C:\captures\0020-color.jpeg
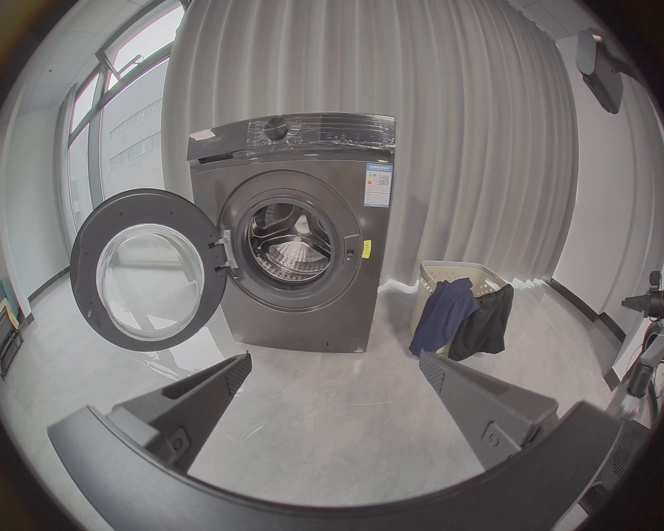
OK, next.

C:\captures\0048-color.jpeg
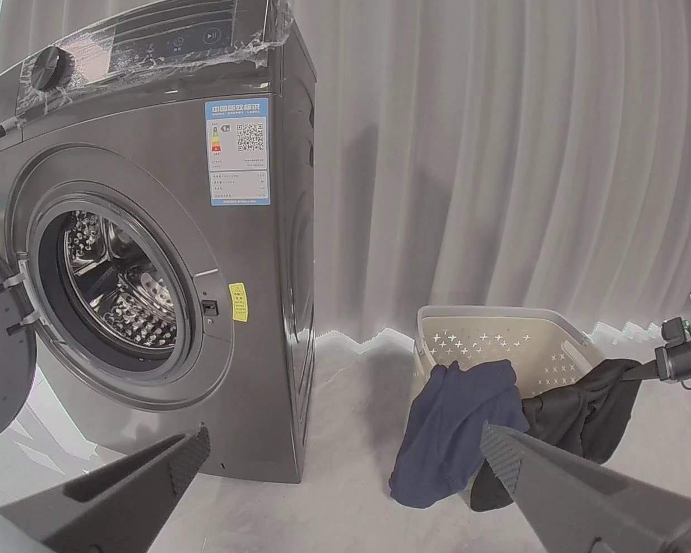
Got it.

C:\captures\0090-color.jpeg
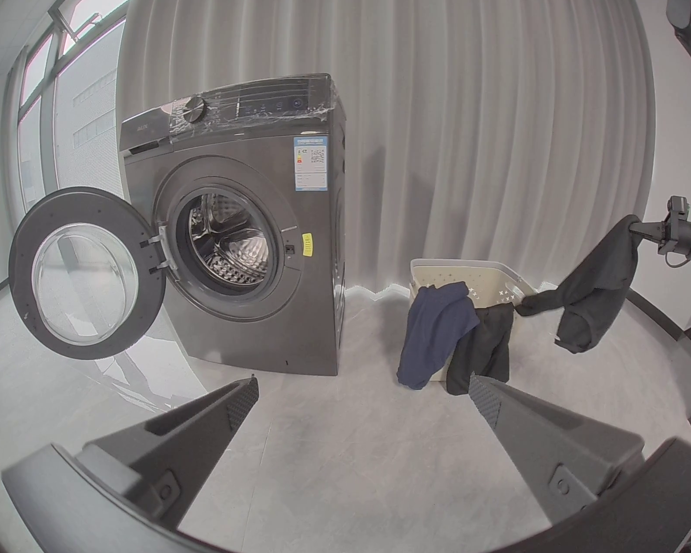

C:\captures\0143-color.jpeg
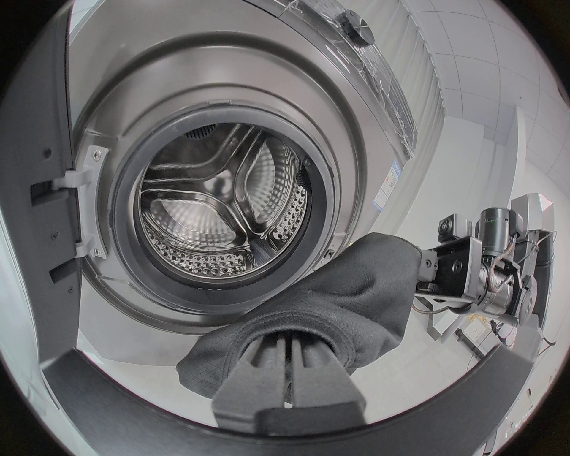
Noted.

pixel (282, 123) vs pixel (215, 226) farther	pixel (215, 226)
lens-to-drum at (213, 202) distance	43.3cm
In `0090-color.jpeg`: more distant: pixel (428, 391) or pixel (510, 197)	pixel (510, 197)
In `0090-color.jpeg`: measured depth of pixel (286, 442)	53.7cm
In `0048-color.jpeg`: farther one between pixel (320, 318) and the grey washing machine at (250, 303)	pixel (320, 318)
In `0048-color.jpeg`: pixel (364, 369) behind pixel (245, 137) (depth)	66.3cm
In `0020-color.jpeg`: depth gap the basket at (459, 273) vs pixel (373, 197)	32.9cm
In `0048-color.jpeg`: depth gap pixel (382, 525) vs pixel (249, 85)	23.3cm
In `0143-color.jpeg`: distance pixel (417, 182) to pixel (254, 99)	230.3cm
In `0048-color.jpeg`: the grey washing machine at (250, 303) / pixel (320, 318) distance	69.3cm
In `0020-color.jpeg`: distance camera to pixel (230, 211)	47.8cm
